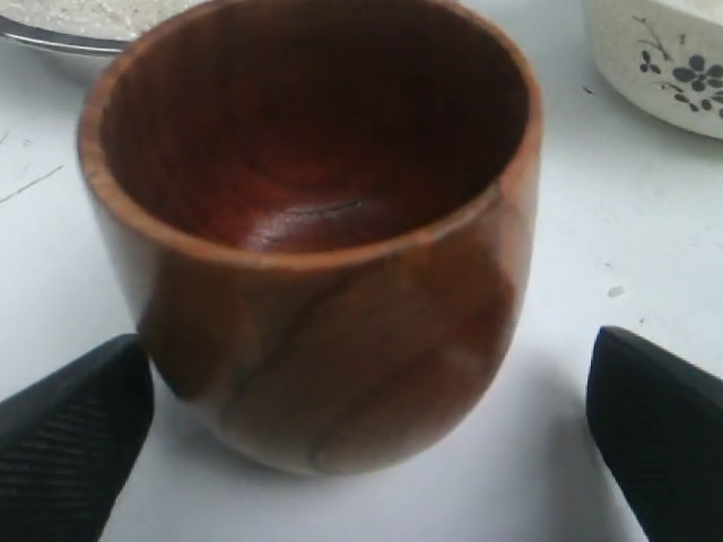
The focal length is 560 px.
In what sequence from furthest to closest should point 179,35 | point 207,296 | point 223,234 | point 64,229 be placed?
point 64,229
point 223,234
point 179,35
point 207,296

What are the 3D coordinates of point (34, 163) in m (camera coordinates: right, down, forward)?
(-0.110, -0.028, 0.189)

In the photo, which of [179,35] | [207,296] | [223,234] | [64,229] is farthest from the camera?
[64,229]

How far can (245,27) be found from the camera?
0.102 meters

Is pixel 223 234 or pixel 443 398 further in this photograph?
pixel 223 234

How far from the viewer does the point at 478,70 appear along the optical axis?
94 millimetres

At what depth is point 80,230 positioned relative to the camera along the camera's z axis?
16.9 cm

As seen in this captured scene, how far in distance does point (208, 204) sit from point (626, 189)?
0.129 metres

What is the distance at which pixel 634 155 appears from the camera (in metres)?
0.185

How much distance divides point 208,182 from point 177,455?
62 millimetres

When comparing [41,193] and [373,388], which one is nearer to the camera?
[373,388]

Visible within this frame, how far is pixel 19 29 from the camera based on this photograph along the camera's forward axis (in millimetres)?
180

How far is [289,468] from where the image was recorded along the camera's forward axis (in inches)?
3.91

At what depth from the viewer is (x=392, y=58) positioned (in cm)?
10.7

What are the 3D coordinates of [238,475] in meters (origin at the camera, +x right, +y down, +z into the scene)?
(-0.027, 0.050, 0.123)

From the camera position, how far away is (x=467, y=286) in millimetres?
72

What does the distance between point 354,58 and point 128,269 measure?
0.200 ft

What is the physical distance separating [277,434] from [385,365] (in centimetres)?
2.4

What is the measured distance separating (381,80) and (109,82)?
0.168 feet

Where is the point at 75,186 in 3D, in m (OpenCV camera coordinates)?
(-0.092, -0.020, 0.181)

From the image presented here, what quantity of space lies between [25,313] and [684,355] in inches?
6.74

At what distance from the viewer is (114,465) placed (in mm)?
96
